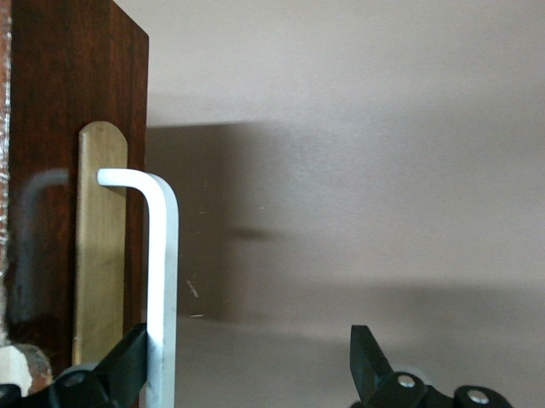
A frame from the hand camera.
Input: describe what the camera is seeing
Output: A black gripper is next to a white handle on a dark brown wooden panel, with a plain pale wall or surface behind it.
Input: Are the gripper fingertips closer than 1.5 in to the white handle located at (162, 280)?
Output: Nope
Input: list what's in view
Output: dark brown panel, tan strip, white handle, black gripper fingers, pale background
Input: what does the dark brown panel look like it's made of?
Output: It looks like wood or a wood-grain laminate.
